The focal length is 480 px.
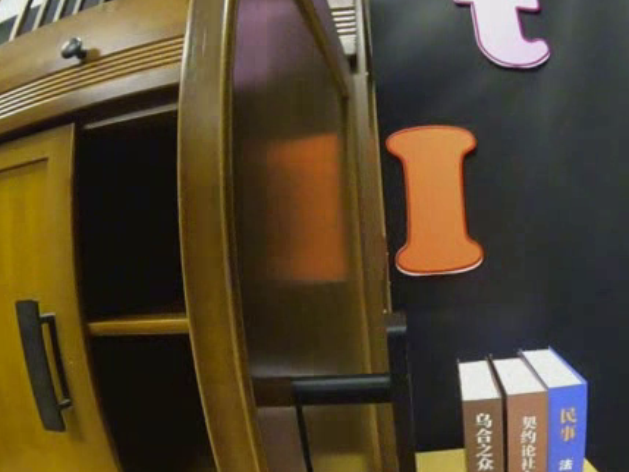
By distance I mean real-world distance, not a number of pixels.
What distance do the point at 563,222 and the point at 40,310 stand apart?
2.908 feet

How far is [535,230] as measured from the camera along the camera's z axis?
0.843 metres

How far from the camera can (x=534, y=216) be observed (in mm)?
846

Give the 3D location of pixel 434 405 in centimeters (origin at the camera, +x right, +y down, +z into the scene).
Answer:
(23.4, 38.4, 85.8)

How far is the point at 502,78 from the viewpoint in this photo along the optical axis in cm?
88.8

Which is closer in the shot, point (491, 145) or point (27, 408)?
point (27, 408)

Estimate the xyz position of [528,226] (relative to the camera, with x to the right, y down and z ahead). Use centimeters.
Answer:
(41.5, -2.7, 84.8)

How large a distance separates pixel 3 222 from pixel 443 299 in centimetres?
76.0

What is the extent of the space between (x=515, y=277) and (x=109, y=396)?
0.740 m

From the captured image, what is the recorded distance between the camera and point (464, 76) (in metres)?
0.904

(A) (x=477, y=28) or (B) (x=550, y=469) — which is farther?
(A) (x=477, y=28)

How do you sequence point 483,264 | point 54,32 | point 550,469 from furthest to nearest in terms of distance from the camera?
point 483,264
point 54,32
point 550,469

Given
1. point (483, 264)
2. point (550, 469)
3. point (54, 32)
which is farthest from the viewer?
point (483, 264)

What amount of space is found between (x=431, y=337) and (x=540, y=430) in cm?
50.6

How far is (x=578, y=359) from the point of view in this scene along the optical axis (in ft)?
2.603

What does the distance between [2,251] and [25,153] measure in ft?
0.410

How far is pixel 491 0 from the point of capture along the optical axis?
2.984ft

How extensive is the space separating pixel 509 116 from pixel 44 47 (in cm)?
83.7

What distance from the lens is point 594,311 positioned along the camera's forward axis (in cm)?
79.4

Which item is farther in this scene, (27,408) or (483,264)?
(483,264)

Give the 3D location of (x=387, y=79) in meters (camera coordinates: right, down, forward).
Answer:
(0.143, -0.377, 0.934)

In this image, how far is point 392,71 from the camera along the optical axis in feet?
3.064

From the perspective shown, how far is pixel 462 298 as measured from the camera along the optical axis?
2.847ft
